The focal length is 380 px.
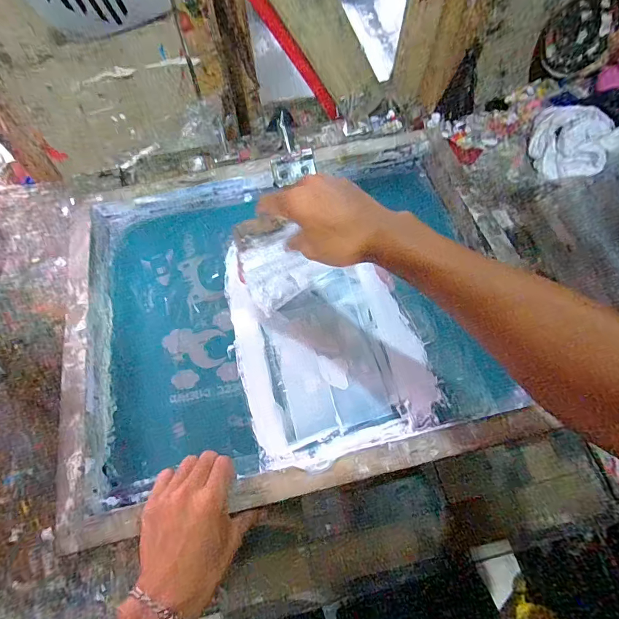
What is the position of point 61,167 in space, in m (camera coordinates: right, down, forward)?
(-0.438, -0.249, 0.665)

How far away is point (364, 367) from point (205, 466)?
0.210m

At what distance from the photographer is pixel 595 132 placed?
55.4 cm

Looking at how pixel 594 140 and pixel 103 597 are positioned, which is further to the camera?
pixel 594 140

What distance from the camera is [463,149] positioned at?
61.8 cm

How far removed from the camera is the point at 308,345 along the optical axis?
18.46 inches

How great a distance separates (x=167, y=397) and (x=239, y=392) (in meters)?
0.084

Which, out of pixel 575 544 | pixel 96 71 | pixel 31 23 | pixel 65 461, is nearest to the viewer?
pixel 65 461

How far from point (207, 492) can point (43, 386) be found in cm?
32.2

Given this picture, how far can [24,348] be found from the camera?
506mm

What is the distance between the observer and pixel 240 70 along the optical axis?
647 millimetres

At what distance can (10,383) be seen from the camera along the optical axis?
48.6 centimetres

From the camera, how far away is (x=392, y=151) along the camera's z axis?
0.584 m

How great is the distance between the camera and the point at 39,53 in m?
0.510

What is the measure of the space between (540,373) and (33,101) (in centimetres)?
73.3

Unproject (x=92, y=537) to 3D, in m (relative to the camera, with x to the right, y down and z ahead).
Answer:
(-0.202, 0.212, 0.341)

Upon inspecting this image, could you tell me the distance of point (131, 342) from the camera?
0.468 metres

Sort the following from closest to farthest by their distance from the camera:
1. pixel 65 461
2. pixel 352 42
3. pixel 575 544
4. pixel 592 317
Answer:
1. pixel 592 317
2. pixel 65 461
3. pixel 575 544
4. pixel 352 42

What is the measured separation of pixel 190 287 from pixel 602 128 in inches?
24.14

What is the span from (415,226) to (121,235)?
0.425 metres

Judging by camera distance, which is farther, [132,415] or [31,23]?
[31,23]

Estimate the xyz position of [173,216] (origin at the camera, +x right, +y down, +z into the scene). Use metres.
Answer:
(-0.204, -0.139, 0.569)

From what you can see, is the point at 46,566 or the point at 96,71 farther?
the point at 96,71
